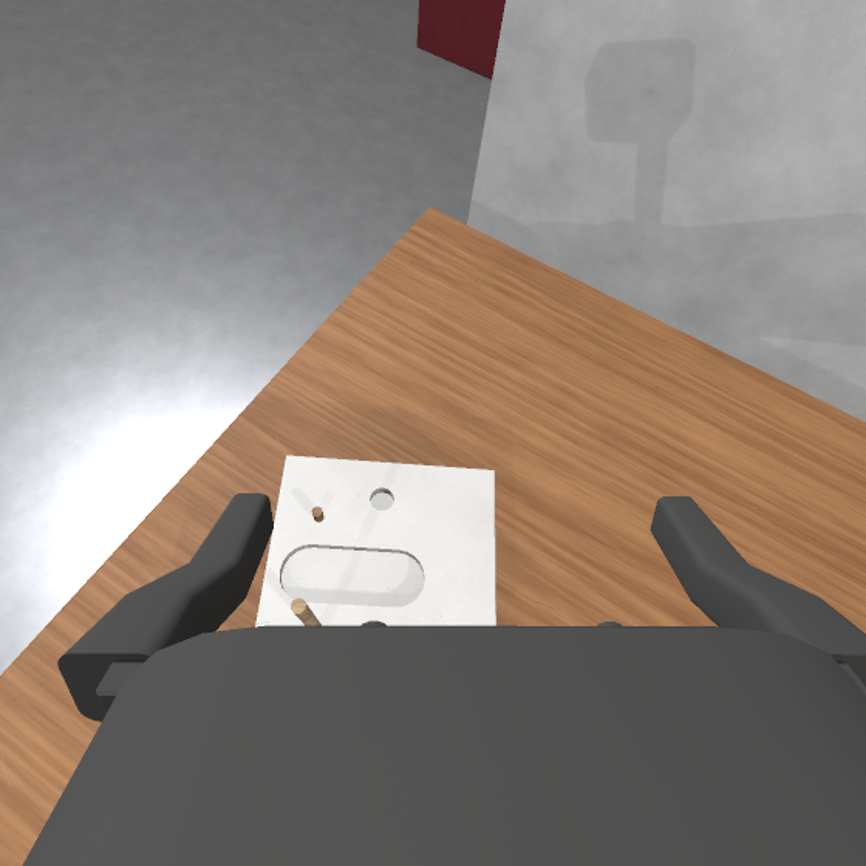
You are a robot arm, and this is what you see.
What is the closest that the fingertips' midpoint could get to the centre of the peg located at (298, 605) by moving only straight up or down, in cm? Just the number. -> 4.8
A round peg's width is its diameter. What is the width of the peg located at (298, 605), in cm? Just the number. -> 0.5
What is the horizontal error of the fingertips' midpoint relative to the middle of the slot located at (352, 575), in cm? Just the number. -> 3.5
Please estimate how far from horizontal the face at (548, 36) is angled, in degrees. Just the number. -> 90
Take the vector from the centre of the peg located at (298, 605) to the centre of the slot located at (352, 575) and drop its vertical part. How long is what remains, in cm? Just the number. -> 2.7
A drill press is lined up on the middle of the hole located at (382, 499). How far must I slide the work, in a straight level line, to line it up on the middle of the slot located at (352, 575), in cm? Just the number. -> 3.7
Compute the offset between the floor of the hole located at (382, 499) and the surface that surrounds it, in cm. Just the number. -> 0.6
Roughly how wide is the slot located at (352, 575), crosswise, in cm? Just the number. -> 2.5
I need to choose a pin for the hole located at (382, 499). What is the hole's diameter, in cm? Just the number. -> 1.1
